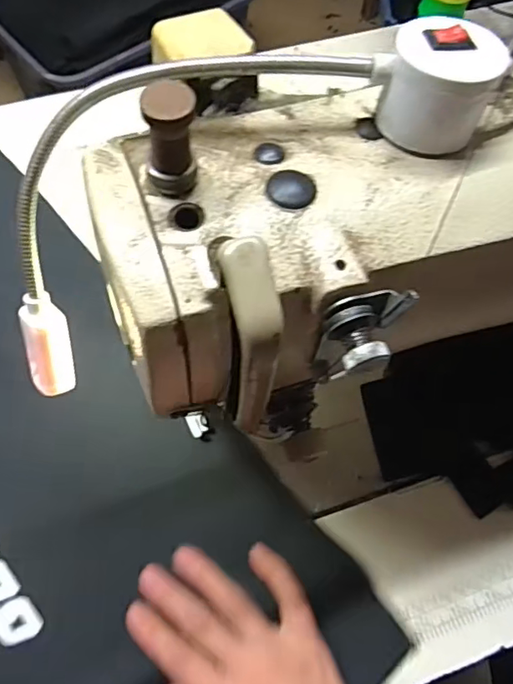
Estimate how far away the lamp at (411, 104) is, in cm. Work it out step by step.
Opposite edges: (20, 329), (494, 34)
Real size ≈ 20.2 cm
Size in the image = √((494 − 20)² + (329 − 34)²) = 558 px
Focal length ≈ 560 px
Distance from the camera = focal length × real size ÷ size in the image = 560 × 20.2 ÷ 558 = 20.3 cm
